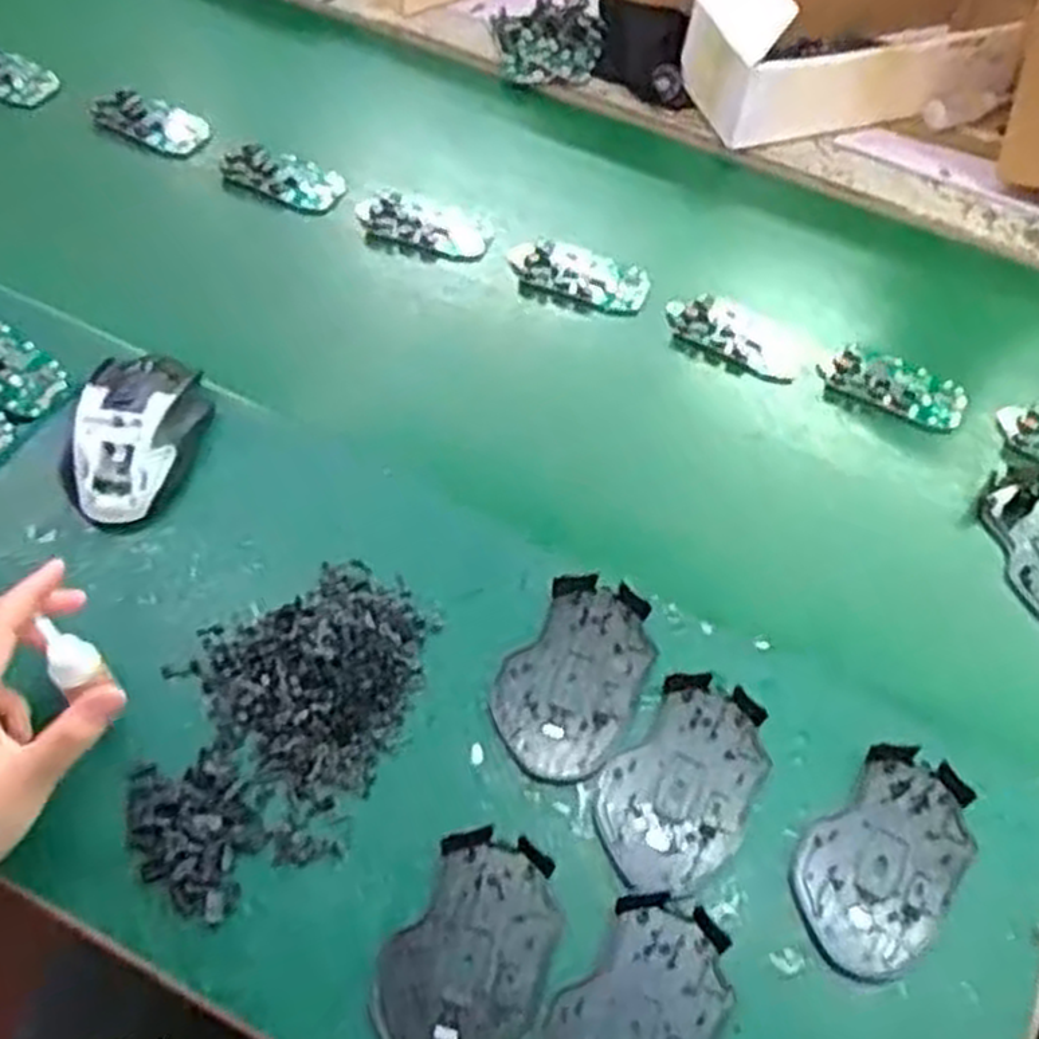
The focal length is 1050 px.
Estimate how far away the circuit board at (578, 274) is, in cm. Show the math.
Opposite edges: (508, 252), (646, 301)
Real span ~ 10.7 cm
Span in the image = sqrt((646 - 508)**2 + (301 - 252)**2) = 146 px
Depth = focal length * real span / span in the image = 1050 * 10.7 / 146 = 77.0 cm
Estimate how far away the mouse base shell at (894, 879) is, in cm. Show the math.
Opposite edges: (956, 772), (818, 952)
Real span ~ 11.5 cm
Span in the image = sqrt((956 - 818)**2 + (952 - 772)**2) = 227 px
Depth = focal length * real span / span in the image = 1050 * 11.5 / 227 = 53.2 cm
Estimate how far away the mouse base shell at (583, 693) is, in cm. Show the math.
Opposite edges: (629, 587), (520, 769)
Real span ~ 11.7 cm
Span in the image = sqrt((629 - 520)**2 + (769 - 587)**2) = 212 px
Depth = focal length * real span / span in the image = 1050 * 11.7 / 212 = 57.9 cm
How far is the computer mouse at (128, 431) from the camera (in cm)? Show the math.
Opposite edges: (137, 356), (137, 525)
Real span ~ 10.1 cm
Span in the image = 525 - 356 = 169 px
Depth = focal length * real span / span in the image = 1050 * 10.1 / 169 = 62.8 cm
